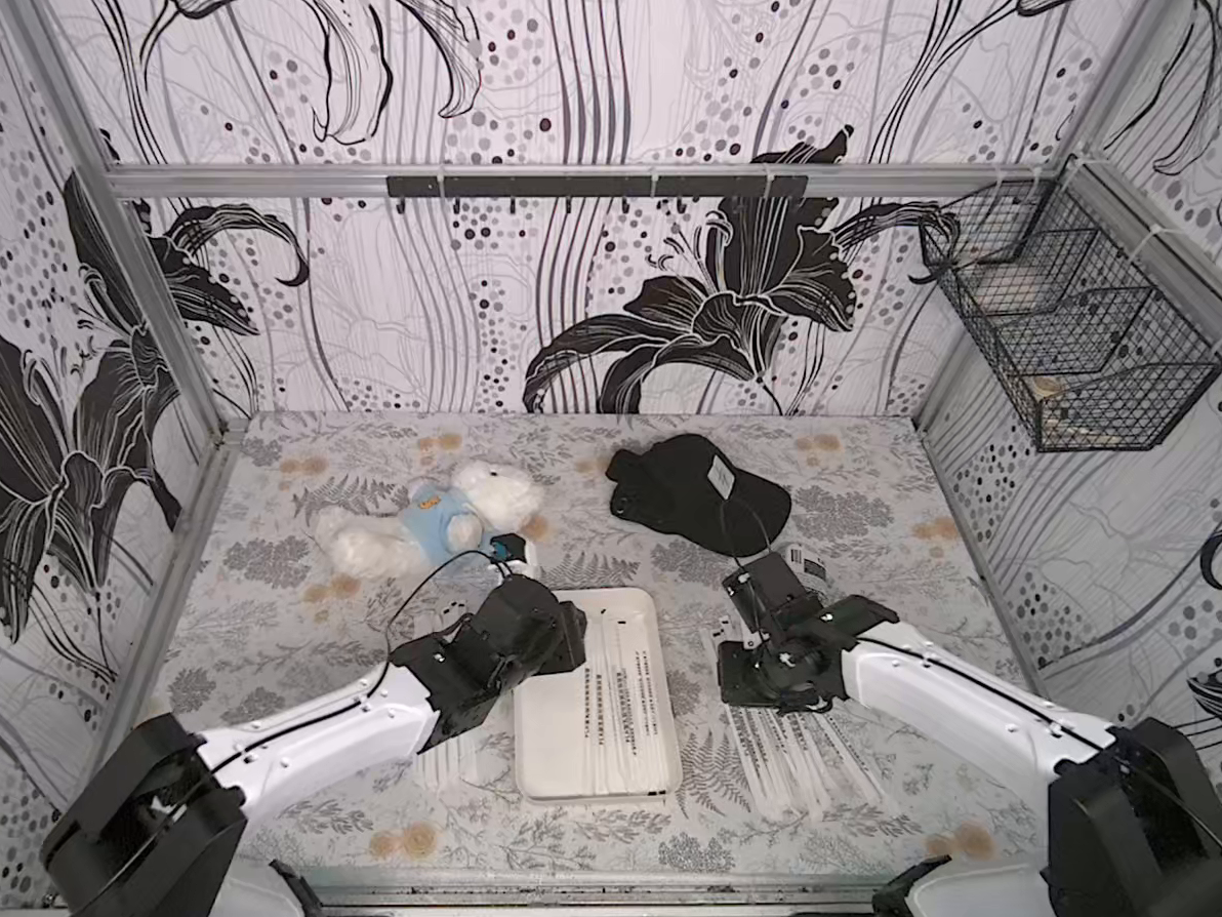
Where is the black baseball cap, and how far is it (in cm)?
(686, 486), 107.4 cm
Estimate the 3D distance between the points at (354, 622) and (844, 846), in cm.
65.0
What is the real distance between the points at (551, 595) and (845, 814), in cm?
46.3
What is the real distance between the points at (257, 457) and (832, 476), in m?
0.91
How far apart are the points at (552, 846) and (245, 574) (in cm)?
55.9
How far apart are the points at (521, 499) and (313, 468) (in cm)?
37.7
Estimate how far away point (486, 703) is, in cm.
63.2
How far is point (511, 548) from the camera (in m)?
0.77
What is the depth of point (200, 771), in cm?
45.4
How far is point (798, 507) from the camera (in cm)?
112.5
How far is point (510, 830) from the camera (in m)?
0.84
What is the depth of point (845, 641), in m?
0.60
